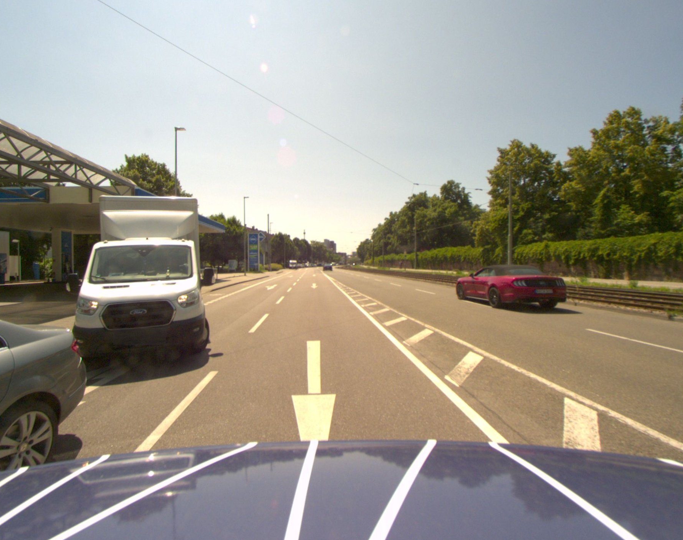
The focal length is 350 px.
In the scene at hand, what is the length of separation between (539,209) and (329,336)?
124 ft

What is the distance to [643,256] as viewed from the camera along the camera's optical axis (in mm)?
23561

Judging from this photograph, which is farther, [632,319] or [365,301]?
[365,301]

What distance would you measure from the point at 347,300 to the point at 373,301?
114 centimetres

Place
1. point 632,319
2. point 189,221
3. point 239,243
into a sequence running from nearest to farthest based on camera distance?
point 189,221
point 632,319
point 239,243

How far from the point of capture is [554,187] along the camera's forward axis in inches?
1594

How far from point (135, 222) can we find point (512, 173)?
3810 cm

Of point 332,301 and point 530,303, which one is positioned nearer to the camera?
point 530,303

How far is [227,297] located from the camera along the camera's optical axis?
1826cm

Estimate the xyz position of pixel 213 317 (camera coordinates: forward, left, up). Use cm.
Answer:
(1117, 426, -158)

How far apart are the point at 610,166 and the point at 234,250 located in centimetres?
5442

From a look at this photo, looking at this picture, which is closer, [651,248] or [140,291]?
[140,291]

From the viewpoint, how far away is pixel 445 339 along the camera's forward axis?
24.3 feet

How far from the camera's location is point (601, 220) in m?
29.2

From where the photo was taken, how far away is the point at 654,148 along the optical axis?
101 feet

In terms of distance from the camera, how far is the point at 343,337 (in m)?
7.71

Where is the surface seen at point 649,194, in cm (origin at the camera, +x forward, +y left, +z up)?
(3451, -2819, 694)

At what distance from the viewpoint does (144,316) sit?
502 centimetres

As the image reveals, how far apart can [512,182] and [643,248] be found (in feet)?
51.3

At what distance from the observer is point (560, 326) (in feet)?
30.1

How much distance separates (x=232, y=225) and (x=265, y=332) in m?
61.5

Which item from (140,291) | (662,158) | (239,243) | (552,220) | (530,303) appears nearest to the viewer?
(140,291)

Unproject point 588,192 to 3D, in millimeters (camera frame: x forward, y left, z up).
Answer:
(34700, -23015, 7273)
